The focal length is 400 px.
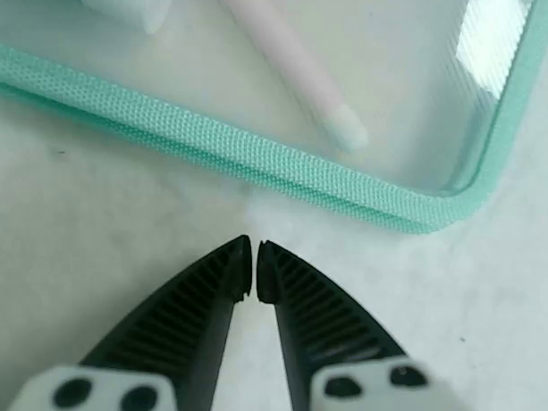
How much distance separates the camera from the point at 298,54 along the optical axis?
16.0cm

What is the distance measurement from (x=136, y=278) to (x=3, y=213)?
2.11 inches

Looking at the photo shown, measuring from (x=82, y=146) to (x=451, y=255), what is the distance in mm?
154

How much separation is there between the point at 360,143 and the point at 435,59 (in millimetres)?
50

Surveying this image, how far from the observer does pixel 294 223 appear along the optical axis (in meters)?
0.161

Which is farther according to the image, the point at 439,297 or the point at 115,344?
the point at 439,297

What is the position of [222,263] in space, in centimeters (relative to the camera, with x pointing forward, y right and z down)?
(12.4, -1.6, 1.8)

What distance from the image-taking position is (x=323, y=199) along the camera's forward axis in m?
0.161

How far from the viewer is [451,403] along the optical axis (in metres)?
0.074

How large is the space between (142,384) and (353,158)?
0.118 m

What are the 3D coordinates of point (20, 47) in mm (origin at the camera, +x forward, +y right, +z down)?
(154, -96, -60)

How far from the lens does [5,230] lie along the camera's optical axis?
0.150 meters

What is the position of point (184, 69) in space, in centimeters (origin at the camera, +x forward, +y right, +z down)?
(15.9, -3.5, -5.4)

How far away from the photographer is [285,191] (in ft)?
0.522

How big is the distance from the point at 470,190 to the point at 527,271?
4.7 centimetres

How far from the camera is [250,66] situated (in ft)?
0.531

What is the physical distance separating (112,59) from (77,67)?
0.013 meters

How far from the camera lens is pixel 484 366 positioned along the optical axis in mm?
167

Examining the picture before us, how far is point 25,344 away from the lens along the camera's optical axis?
5.85 inches

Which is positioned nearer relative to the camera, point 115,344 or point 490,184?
point 115,344
